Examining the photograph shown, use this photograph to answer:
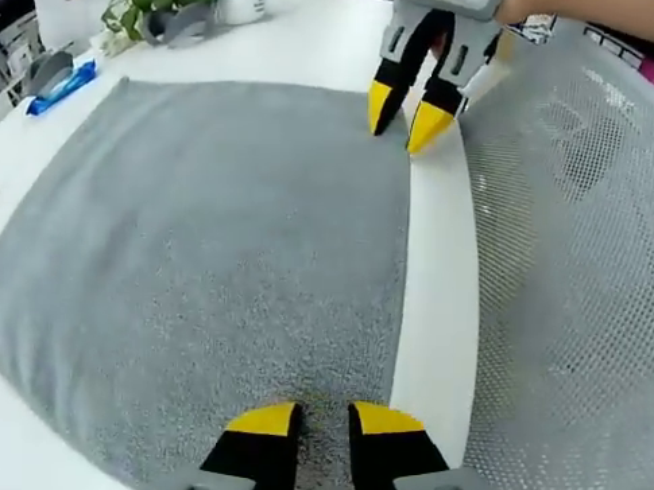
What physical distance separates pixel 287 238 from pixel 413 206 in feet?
0.293

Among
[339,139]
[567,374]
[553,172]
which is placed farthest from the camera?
[339,139]

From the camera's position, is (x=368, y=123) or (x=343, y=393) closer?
(x=343, y=393)

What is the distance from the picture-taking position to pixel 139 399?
0.347 feet

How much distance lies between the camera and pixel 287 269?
0.507ft

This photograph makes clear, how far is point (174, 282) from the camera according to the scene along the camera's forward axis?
14.3 centimetres

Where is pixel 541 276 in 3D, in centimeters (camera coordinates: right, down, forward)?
(12.5, 1.5, 13.2)

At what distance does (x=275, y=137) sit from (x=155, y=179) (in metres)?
0.100

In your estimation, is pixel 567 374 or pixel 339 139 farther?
pixel 339 139

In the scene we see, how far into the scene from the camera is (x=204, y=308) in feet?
0.449

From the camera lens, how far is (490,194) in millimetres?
196

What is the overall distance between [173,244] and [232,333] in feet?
0.226

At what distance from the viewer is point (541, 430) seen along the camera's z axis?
86mm

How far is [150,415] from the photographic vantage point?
102mm

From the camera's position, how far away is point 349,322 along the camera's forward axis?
0.142 m

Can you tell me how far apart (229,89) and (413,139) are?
206 millimetres

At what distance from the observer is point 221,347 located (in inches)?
4.99

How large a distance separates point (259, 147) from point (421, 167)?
0.129 meters

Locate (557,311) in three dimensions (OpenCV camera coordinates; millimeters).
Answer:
(123, 32, 113)

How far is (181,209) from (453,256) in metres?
0.180

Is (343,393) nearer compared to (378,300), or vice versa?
(343,393)

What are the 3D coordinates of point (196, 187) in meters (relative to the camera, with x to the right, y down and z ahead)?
(-0.091, -0.042, 0.183)

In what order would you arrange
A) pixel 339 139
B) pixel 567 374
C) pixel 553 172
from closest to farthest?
pixel 567 374 → pixel 553 172 → pixel 339 139
